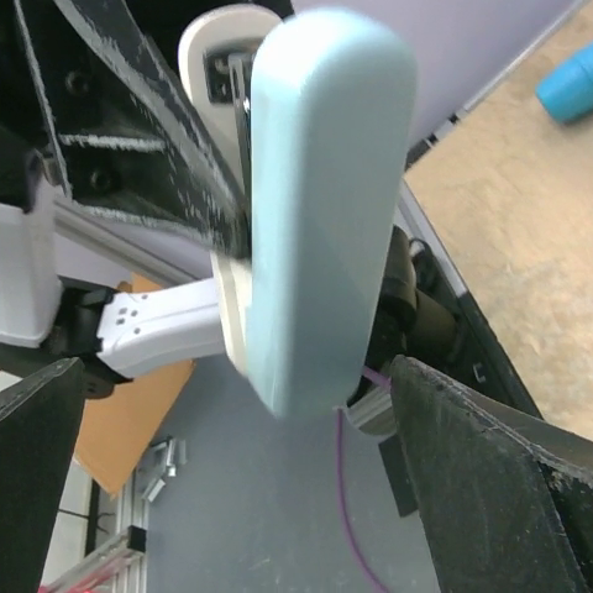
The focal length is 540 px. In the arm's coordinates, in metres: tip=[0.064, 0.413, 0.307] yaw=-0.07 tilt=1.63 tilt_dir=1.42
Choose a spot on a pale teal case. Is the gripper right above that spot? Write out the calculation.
Pale teal case: at (335, 68)
Going straight down, the gripper lands at: (253, 410)
Offset right in the picture ≈ 0.079 m
Offset up in the picture ≈ -0.003 m
Picture right, in the arm's axes = (cos(yaw), sin(yaw)) = (cos(-0.07), sin(-0.07)) = (0.998, -0.070)
Picture up, in the arm's axes = (-sin(yaw), cos(yaw)) = (0.070, 0.998)
Move = offset right · picture right + offset up · picture up = 0.079 · (0.998, -0.070) + (-0.003) · (0.070, 0.998) = (0.079, -0.009) m
New position = tip + move = (0.064, 0.413) + (0.079, -0.009) = (0.143, 0.404) m
Length of the move = √(0.079² + (-0.009)²) = 0.080 m
Lined up (within 0.02 m)? 0.080 ≥ 0.02, so no
